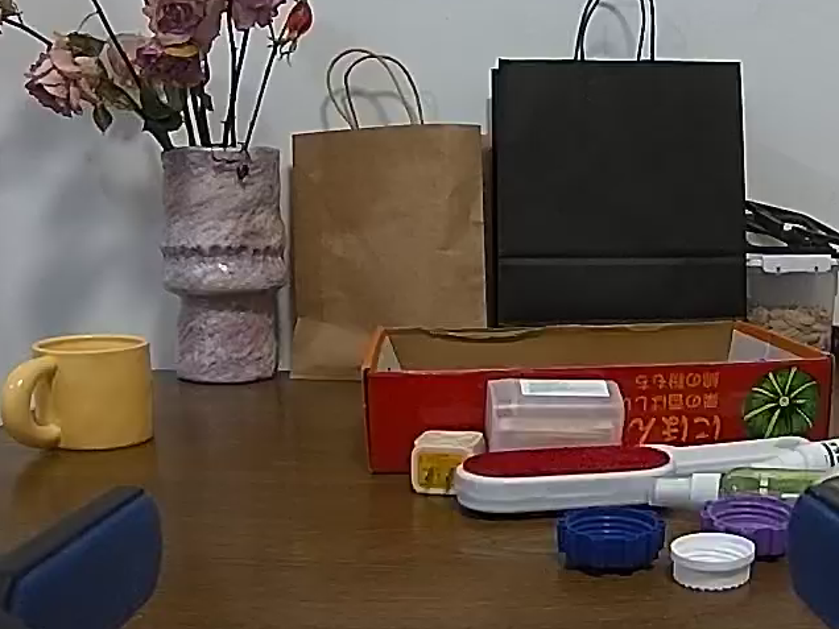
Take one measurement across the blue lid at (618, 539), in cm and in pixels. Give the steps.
Real span ≈ 5.3 cm
Edges: (557, 539), (665, 539)
Span in pixels = 665 − 557 = 108 px
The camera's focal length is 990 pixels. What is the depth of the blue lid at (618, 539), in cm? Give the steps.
Depth = focal length × real span ÷ span in pixels = 990 × 5.3 ÷ 108 = 48.6 cm
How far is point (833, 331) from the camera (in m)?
1.06
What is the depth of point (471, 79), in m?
1.07
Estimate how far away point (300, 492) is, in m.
0.60
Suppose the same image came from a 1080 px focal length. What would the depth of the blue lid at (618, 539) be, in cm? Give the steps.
Depth = focal length × real span ÷ span in pixels = 1080 × 5.3 ÷ 108 = 53.0 cm
